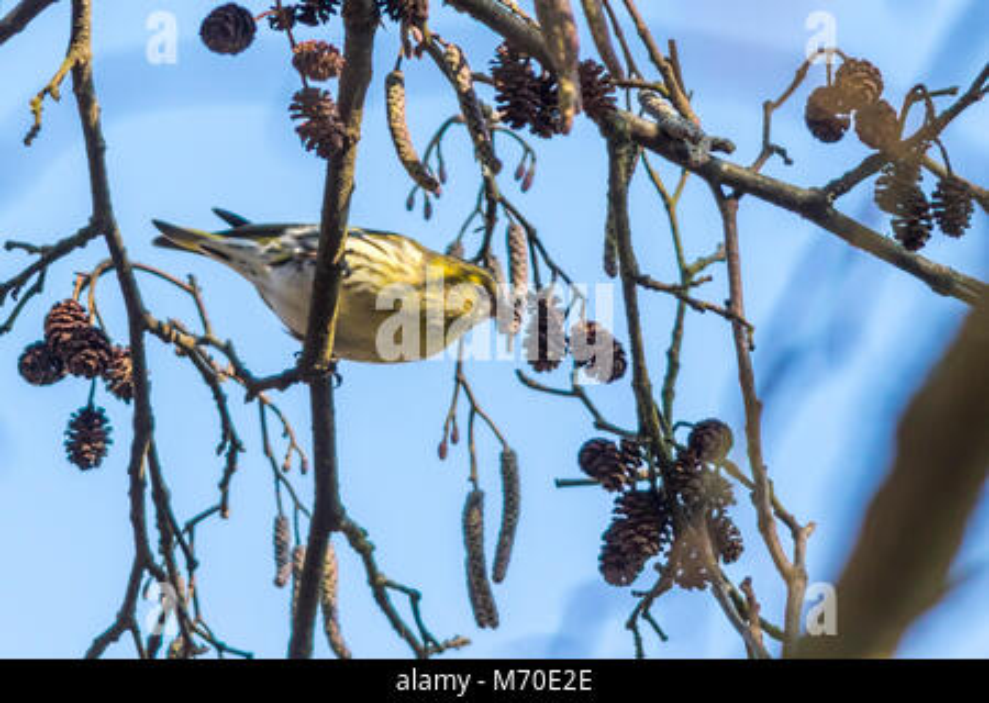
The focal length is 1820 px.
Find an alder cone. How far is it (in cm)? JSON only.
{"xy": [89, 438], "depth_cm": 65.0}
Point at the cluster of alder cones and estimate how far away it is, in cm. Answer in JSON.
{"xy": [886, 139], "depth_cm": 52.8}
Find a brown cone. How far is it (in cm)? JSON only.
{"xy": [317, 121], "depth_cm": 50.2}
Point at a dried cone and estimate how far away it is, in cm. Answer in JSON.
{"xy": [478, 563], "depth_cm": 58.2}
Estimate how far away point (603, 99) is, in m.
0.544
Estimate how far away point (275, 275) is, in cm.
70.2
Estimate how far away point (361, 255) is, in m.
0.712
